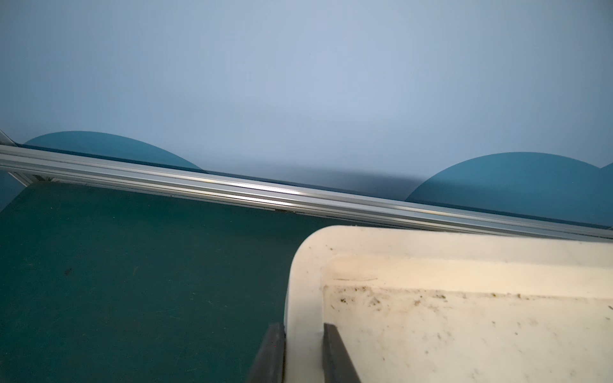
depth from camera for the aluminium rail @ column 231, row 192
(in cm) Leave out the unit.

37.7

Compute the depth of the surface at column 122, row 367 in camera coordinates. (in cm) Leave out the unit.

28.3

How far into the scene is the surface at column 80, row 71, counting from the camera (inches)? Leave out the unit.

11.2

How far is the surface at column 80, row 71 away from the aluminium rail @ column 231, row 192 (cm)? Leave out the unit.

24.2

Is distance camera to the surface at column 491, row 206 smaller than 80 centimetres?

yes

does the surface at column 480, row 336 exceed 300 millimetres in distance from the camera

no

